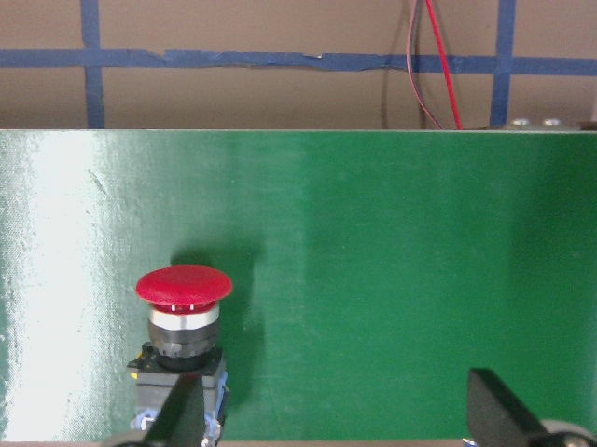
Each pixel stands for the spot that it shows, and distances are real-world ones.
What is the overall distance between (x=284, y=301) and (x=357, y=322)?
0.120ft

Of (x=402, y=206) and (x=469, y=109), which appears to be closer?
(x=402, y=206)

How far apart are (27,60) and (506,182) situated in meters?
0.27

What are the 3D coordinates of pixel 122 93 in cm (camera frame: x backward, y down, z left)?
(-25.0, -7.5, 10.3)

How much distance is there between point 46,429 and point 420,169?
0.22m

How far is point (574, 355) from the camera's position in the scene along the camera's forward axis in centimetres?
21.0

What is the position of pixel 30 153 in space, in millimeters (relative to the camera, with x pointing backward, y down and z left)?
(-191, -31, 119)

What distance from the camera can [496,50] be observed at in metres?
0.25

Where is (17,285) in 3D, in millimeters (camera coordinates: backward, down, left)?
(-200, 29, 131)

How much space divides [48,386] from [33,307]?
0.128ft

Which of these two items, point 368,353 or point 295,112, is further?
point 295,112

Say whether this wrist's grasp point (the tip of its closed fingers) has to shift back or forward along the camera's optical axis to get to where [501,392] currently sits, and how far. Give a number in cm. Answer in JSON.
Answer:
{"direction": "back", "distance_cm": 3.4}

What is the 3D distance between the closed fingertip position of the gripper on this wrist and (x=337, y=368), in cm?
5.0

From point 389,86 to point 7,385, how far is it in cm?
25.2

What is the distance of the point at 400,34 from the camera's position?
24.7 cm

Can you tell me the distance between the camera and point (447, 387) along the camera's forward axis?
210 millimetres

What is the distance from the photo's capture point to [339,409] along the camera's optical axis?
0.21m

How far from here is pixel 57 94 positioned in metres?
0.25

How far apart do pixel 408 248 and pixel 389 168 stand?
0.04 meters

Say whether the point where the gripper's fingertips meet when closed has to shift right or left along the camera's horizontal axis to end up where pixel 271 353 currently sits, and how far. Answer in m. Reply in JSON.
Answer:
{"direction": "left", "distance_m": 0.025}

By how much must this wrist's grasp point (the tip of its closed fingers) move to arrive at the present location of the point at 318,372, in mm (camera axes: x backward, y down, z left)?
(-48, 14, 3)

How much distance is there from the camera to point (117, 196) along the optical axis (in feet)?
0.64

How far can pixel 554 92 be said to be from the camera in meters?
0.25

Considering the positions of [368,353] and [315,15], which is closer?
[368,353]

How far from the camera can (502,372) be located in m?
0.21
